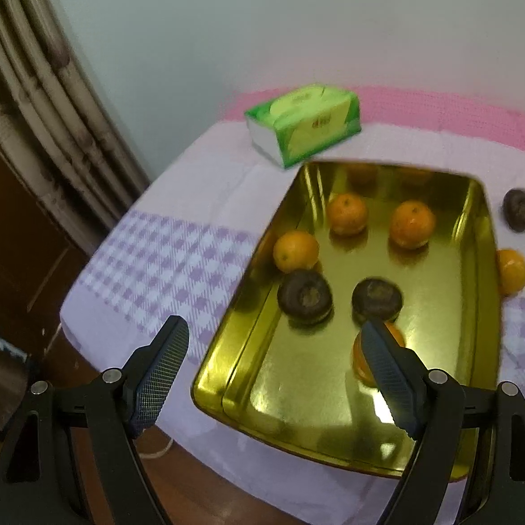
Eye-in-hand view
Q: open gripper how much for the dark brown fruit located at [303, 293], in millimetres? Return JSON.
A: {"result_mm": 40}
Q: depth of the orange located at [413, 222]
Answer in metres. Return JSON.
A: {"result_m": 0.20}
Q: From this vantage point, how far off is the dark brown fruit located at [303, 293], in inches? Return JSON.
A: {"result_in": 8}
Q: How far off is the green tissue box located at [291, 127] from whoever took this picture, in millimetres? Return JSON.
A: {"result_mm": 303}
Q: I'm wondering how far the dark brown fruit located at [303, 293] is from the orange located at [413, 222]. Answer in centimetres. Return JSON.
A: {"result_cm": 11}
